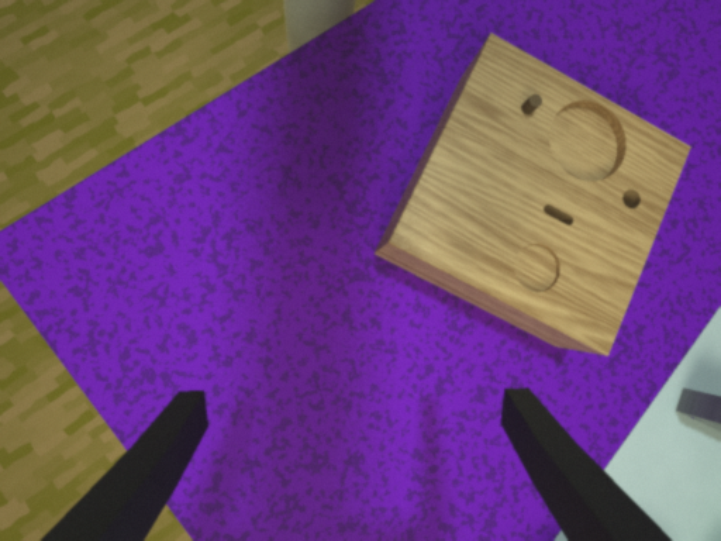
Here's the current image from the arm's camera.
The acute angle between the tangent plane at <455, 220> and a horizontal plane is 0°.
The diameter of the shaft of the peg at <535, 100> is 7 millimetres.
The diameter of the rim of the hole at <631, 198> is 11 millimetres.
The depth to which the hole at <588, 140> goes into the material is 7 millimetres.
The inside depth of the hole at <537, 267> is 3 millimetres.
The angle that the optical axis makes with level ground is 82°.
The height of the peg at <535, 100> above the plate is 9 millimetres.
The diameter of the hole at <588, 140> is 46 millimetres.
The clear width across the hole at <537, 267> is 26 millimetres.
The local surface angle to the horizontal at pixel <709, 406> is 90°.
